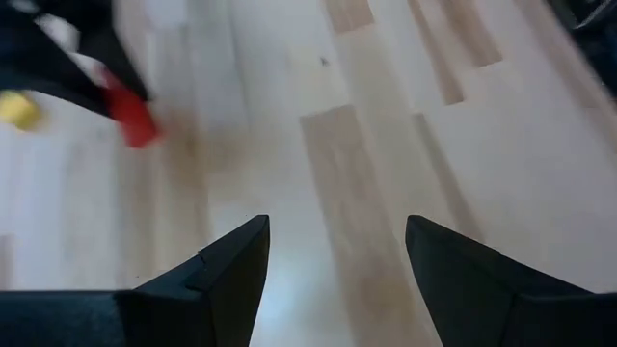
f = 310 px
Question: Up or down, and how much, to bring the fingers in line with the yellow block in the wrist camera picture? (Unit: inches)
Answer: 0.5 inches up

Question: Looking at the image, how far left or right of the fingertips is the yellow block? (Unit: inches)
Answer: 11.5 inches left

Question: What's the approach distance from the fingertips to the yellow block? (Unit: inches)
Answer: 8.0 inches

